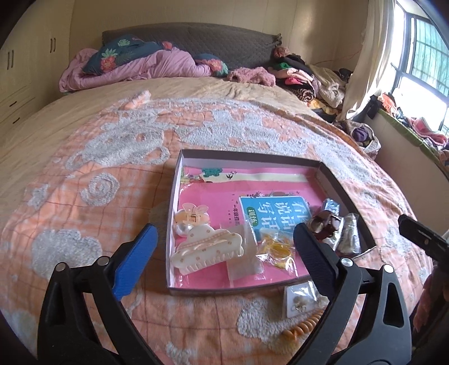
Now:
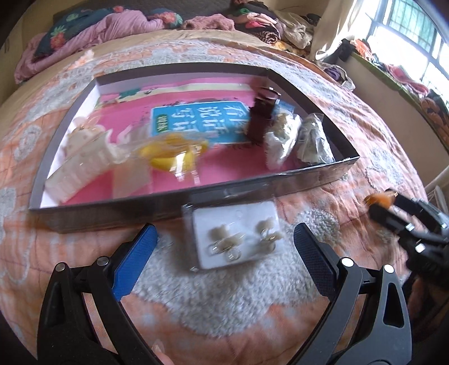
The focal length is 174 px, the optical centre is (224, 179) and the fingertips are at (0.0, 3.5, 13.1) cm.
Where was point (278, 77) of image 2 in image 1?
[326, 171]
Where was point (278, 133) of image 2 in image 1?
[331, 237]
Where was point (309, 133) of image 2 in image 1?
[348, 232]
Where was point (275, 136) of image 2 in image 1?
[329, 239]
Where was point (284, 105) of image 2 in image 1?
[332, 204]
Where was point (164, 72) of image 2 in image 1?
[243, 159]
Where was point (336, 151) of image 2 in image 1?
[363, 242]
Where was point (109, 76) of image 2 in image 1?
[193, 151]
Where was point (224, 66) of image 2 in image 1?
[289, 160]
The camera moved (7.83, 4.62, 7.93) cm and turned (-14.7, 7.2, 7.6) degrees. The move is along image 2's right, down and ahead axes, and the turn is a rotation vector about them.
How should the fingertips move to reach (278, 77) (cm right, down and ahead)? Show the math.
In image 1: (326, 171)
Lens distortion: too large to triangulate
Depth ~ 24.8 cm
Right of the camera ~ 9.3 cm
Down from the camera ~ -17.2 cm
From the fingertips = (right, down, depth) - fingertips = (9.3, -17.2, 24.8) - (0.0, 3.5, 13.1) = (9.3, -20.7, 11.7) cm
Is that point where the fingertips would close? no
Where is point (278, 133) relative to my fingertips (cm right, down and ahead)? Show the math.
In image 1: (331, 237)
Lens distortion: too large to triangulate
Depth ~ 14.3 cm
Right of the camera ~ 4.8 cm
Down from the camera ~ -4.0 cm
From the fingertips = (right, down, depth) - fingertips = (4.8, -4.0, 14.3) - (0.0, 3.5, 13.1) = (4.8, -7.5, 1.2) cm
Is that point where the fingertips would close? no
